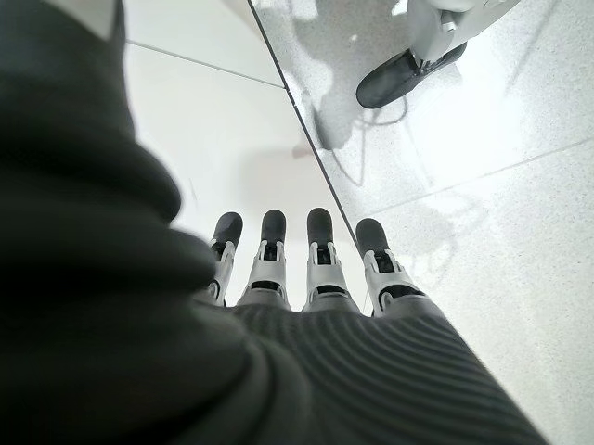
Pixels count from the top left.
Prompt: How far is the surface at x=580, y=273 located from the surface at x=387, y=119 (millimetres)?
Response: 452 millimetres.

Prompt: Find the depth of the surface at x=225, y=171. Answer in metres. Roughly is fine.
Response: 0.27 metres.

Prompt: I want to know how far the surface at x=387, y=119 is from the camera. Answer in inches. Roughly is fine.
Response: 21 inches.

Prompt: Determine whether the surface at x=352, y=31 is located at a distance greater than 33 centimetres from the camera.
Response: Yes.

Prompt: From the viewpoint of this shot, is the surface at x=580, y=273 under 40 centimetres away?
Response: No.

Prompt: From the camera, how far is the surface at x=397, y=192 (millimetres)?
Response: 567 millimetres.

